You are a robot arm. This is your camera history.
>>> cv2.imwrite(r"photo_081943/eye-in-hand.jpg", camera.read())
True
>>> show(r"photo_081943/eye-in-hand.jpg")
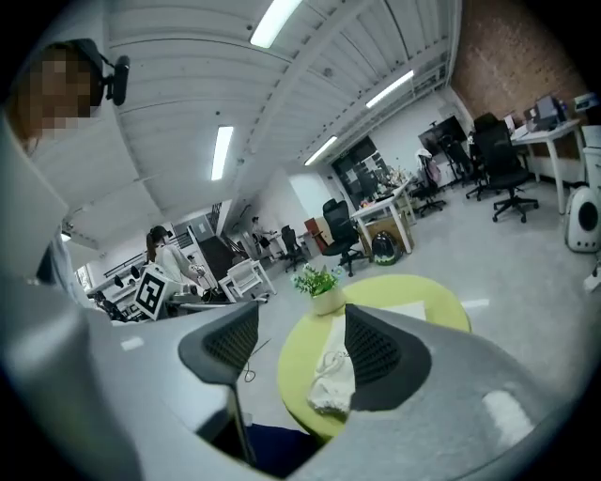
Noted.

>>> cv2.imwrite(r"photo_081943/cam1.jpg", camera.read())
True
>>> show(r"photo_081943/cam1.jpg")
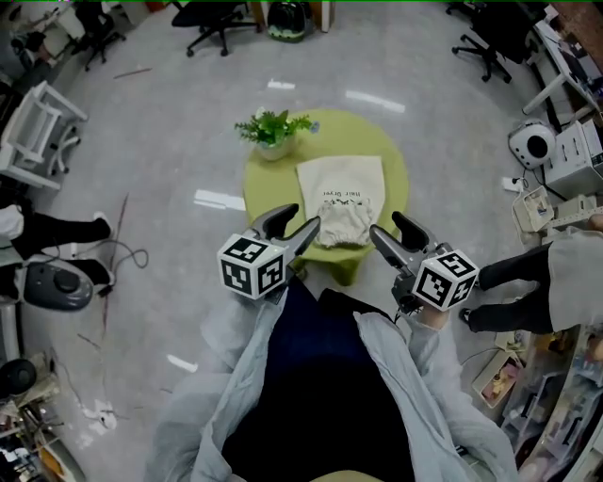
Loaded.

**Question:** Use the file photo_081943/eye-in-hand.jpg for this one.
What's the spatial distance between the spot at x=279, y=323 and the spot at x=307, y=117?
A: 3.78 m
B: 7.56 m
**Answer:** A

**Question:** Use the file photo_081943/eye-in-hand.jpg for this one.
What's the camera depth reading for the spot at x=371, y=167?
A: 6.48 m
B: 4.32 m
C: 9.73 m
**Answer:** B

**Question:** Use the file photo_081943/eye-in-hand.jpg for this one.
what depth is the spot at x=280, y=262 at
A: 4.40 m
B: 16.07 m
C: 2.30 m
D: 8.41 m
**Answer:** A

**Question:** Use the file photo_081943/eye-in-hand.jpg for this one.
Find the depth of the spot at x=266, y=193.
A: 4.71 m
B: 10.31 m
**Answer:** A

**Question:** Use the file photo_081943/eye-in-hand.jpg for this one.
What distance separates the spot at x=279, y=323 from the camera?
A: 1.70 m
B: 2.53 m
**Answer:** A

